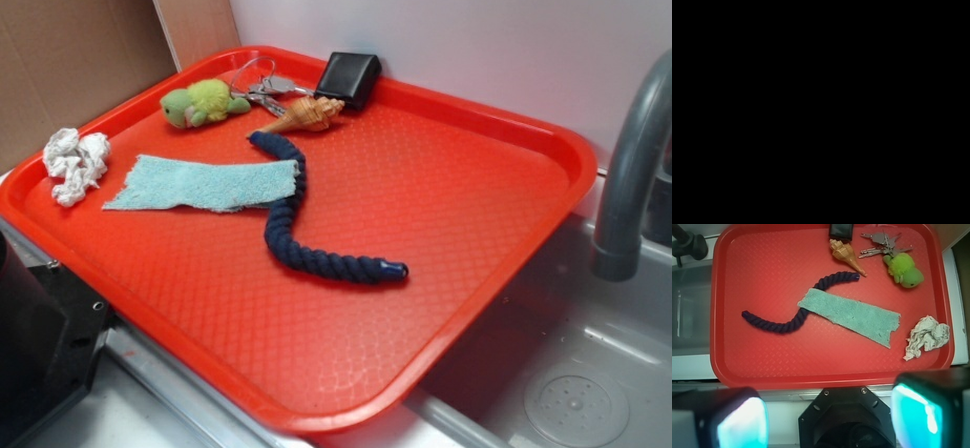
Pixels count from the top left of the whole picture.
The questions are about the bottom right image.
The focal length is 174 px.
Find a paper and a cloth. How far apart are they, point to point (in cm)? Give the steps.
Paper: at (927, 337), depth ≈ 27.1 cm
Cloth: at (852, 315), depth ≈ 29.0 cm
Difference in the image plane ≈ 12.3 cm
Depth difference = 29.0 - 27.1 = 1.9 cm
Distance = √(difference in the image plane² + depth difference²) = √(12.3² + 1.9²) = 12.4 cm
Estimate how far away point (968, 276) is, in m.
0.286
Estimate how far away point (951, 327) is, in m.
0.279
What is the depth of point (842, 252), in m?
0.284
